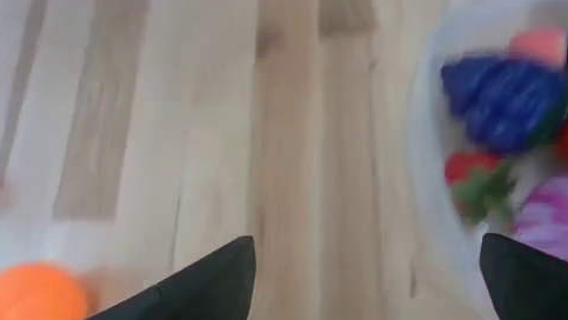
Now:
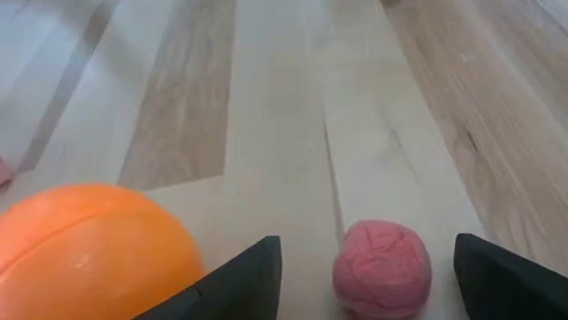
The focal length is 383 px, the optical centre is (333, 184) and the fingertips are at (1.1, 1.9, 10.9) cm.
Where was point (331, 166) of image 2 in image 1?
[175, 226]
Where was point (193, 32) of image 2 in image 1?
[110, 55]
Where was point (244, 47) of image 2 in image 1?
[144, 85]
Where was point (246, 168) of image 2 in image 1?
[127, 217]
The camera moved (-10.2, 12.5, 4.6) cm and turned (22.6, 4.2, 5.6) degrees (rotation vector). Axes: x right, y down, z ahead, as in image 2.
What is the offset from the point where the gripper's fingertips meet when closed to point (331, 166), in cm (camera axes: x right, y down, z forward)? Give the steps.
In image 1: (175, 226)
Lens distortion: small
With the camera's turn undone = (175, 226) rotated by (-22.6, -4.2, -5.6) degrees = (128, 421)
Shift in y = 421 - 166 = 255 px
Pixels from centre = 421 - 184 = 237 px
Depth = (focal length * move down - pixels from centre * move ahead) / shift = (383 * 12.5 - 237 * 4.6) / 255 = (4787.5 - 1090.2) / 255 = 3697.3 / 255 = 14.5 cm
Right of the camera = (x - centre x) * depth / focal length = (331 - 333) * 14.5 / 383 = -0.1 cm
Down from the camera = (y - centre y) * depth / focal length = (166 - 184) * 14.5 / 383 = -0.7 cm
From the fingertips = (right, down, depth) - fingertips = (-0.1, -0.7, 14.5) - (1.1, 1.9, 10.9) = (-1.2, -2.6, 3.6) cm
Would closing now pinch that exact spot? no
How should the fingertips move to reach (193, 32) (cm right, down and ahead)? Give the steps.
In image 1: (110, 55)
Lens distortion: small
With the camera's turn undone = (110, 55) rotated by (-22.6, -4.2, -5.6) degrees = (77, 232)
Shift in y = 232 - 32 = 200 px
Pixels from centre = 232 - 184 = 48 px
Depth = (focal length * move down - pixels from centre * move ahead) / shift = (383 * 12.5 - 48 * 4.6) / 200 = (4787.5 - 220.8) / 200 = 4566.7 / 200 = 22.8 cm
Right of the camera ≈ -8.5 cm
Down from the camera ≈ -9.2 cm
From the fingertips = (right, down, depth) - fingertips = (-8.5, -9.2, 22.8) - (1.1, 1.9, 10.9) = (-9.6, -11.1, 11.9) cm
Would closing now pinch that exact spot? no
